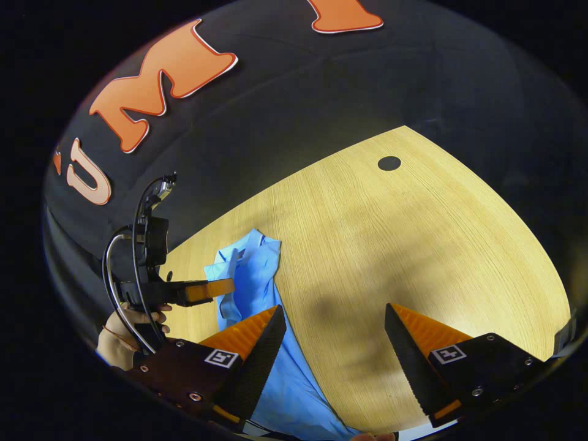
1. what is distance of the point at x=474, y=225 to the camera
Around 21.4 centimetres.
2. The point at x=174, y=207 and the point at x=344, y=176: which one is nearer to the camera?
The point at x=344, y=176 is closest.
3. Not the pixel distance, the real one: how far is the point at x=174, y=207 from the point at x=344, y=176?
It's about 51.8 centimetres.
